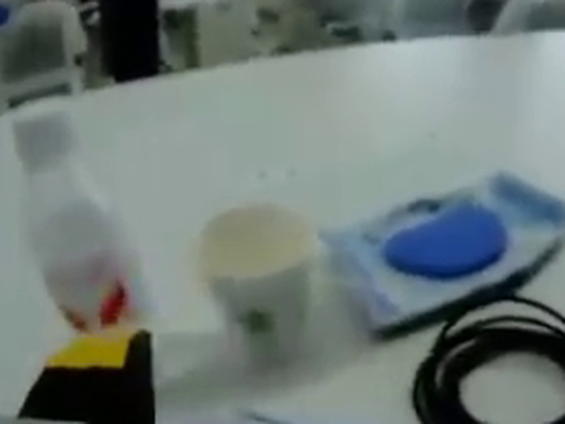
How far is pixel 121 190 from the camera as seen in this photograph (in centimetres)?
47.9

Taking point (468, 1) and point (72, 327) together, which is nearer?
point (72, 327)

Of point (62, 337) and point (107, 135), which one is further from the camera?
point (107, 135)

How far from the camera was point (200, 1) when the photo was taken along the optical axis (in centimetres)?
270.5

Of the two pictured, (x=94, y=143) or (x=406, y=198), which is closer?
(x=406, y=198)

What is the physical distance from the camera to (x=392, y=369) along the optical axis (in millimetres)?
247

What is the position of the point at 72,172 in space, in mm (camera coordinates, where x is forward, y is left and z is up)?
(188, 101, 15)

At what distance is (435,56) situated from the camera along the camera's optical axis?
916 mm

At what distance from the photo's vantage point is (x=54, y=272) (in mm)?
194

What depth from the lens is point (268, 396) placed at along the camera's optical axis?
244mm

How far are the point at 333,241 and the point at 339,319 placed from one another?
0.066 meters

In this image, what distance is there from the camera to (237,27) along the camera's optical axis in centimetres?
290.4

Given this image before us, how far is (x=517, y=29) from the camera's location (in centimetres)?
121.4

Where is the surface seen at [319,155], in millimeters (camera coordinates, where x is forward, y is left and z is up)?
(507, -43, 66)

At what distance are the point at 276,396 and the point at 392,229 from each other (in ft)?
0.590

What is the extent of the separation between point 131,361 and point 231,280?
130 mm

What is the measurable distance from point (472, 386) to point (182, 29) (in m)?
3.202

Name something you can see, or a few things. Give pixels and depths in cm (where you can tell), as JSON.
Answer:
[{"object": "white table", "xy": [404, 113], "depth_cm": 60.4}, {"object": "black cable coil", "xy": [510, 378]}, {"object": "paper cup", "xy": [258, 270], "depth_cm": 22.6}, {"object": "small plastic bottle", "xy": [68, 225], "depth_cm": 18.8}, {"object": "blue disc", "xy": [445, 245], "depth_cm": 32.4}]
